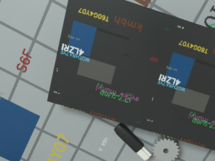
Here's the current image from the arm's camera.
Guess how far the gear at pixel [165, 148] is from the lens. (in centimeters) approx. 35.7 centimeters
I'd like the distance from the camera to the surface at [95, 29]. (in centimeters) approx. 31.2 centimeters
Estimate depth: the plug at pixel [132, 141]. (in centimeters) approx. 35.2 centimeters
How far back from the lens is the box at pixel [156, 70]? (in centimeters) approx. 31.1 centimeters
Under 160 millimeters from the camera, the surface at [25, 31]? nope
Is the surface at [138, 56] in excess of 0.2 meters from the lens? yep
